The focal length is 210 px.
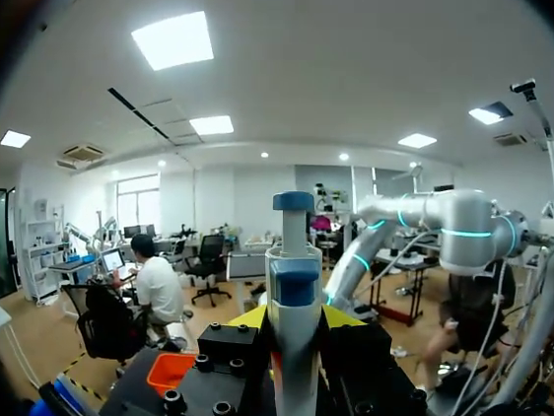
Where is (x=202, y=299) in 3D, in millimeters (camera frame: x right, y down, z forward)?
(-1158, 1356, 2830)

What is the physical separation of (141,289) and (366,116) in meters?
3.421

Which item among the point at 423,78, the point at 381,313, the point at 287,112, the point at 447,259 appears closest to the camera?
the point at 447,259

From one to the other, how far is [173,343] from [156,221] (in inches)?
161.84

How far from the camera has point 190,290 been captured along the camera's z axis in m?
3.178

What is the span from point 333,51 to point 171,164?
4117 millimetres

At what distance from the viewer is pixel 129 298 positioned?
209.8 cm

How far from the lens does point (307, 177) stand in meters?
5.525

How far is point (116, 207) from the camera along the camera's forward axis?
4.814m

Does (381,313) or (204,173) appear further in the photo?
(204,173)

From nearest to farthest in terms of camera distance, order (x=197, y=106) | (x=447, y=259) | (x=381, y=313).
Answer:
1. (x=447, y=259)
2. (x=381, y=313)
3. (x=197, y=106)

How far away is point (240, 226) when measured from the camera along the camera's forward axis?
202.57 inches

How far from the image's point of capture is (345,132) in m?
3.378

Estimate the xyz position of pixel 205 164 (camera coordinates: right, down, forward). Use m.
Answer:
(-1.739, -1.086, 4.826)

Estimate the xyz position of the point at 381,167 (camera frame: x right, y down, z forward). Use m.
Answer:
(3.008, -1.248, 5.464)

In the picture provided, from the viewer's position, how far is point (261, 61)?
1.604 meters

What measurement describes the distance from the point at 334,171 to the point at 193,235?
4.013m

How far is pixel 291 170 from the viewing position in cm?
546.7

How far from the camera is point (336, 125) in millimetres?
3120

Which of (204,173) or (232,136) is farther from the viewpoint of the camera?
(204,173)

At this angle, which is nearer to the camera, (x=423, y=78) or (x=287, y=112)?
(x=423, y=78)

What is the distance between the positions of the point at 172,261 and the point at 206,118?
1909 mm

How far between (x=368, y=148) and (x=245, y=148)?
2.458 metres
